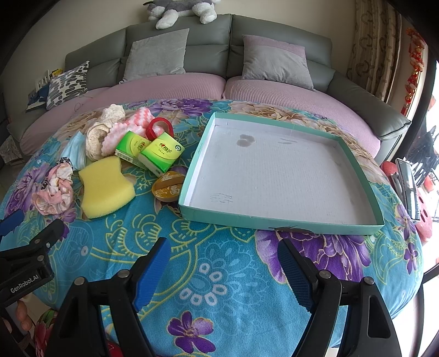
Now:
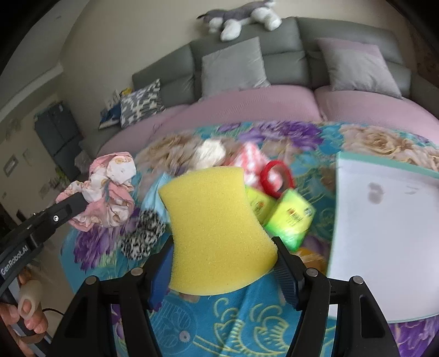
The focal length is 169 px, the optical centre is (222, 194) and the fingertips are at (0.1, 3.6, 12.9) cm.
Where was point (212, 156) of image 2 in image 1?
[114, 115]
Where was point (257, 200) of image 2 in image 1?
[140, 141]
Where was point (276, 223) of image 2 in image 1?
[149, 150]
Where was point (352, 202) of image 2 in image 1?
[221, 145]
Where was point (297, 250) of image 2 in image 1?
[166, 171]
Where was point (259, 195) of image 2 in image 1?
[143, 138]
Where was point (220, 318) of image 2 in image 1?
[109, 229]
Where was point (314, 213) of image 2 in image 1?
[183, 150]
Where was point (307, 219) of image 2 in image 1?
[176, 152]
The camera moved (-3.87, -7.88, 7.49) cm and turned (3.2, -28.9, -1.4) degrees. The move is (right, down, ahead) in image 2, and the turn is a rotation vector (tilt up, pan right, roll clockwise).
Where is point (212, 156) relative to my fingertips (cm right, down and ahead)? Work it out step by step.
Match in image 1: (114, 115)
Lens distortion: too large to triangulate
Depth ~ 24.2 cm
Right of the camera = (x - centre x) * depth / focal length = (212 - 222) * 24.2 / 169 = -1.4 cm
Down from the camera = (y - centre y) * depth / focal length = (156 - 194) * 24.2 / 169 = -5.4 cm
Offset = (right, down, depth) - fingertips = (-1.4, -5.4, 24.2) - (0.1, 3.6, 12.9) = (-1.5, -9.0, 11.3) cm
Would the fingertips close on that exact spot? no
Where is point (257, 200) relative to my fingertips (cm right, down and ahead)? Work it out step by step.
Match in image 1: (140, 141)
Lens distortion: too large to triangulate
Depth ~ 20.2 cm
Right of the camera = (x - centre x) * depth / focal length = (257 - 222) * 20.2 / 169 = 4.2 cm
Down from the camera = (y - centre y) * depth / focal length = (200 - 194) * 20.2 / 169 = 0.7 cm
Offset = (right, down, depth) - fingertips = (4.2, 0.7, 20.2) - (0.1, 3.6, 12.9) = (4.1, -2.9, 7.3) cm
Would the fingertips close on that exact spot? no
